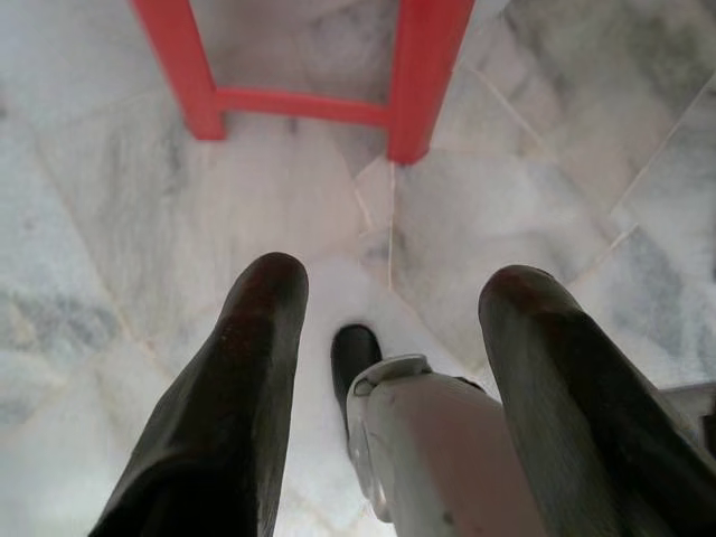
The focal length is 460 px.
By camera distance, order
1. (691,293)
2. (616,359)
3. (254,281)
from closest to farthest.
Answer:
(616,359) < (254,281) < (691,293)

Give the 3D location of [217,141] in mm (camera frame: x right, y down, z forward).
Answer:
(-204, -179, 657)

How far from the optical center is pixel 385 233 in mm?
659

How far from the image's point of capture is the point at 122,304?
25.04 inches

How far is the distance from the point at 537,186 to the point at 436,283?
21.1 cm

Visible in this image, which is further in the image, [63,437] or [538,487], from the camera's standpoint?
[63,437]

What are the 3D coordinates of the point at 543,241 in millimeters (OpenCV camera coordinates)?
(271, -37, 672)

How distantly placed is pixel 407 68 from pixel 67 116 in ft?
1.681

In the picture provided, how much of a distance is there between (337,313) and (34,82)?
1.790 feet

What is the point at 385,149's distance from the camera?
2.187 feet

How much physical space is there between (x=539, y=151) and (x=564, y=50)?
0.545 ft

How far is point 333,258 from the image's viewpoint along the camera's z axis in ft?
2.142

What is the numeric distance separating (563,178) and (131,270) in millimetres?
641

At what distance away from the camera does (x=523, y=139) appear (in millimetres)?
681

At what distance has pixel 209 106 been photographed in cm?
55.6

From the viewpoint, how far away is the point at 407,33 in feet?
1.265

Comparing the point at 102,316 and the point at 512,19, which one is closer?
the point at 102,316

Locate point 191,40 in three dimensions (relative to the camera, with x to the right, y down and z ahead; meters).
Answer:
(-0.161, -0.216, 0.437)

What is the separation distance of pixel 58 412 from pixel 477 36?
0.810 metres

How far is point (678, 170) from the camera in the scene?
692mm

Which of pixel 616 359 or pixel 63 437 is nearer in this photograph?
pixel 616 359

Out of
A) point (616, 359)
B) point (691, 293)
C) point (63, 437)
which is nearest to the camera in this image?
point (616, 359)

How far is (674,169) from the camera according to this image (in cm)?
69.2
